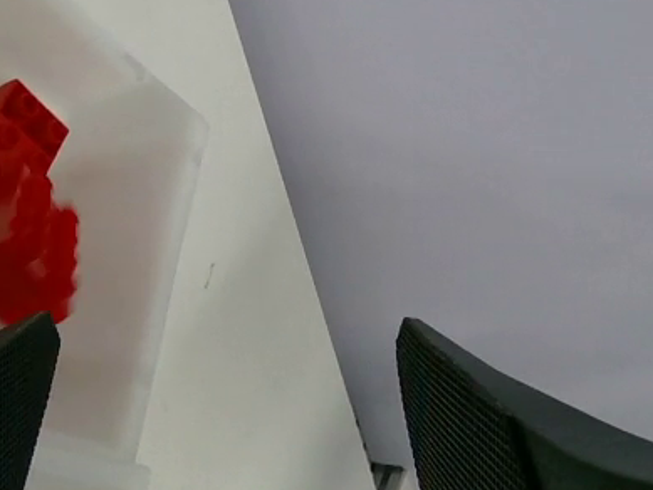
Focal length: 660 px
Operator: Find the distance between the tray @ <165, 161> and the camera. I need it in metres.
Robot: 0.258 metres
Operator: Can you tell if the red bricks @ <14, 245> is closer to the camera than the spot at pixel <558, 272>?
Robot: yes
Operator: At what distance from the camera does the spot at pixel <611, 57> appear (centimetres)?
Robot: 40.6 centimetres
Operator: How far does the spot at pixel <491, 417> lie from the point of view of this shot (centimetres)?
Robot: 9.5 centimetres
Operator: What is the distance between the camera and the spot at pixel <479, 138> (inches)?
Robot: 17.9 inches
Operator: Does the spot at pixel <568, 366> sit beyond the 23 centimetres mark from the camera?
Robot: yes
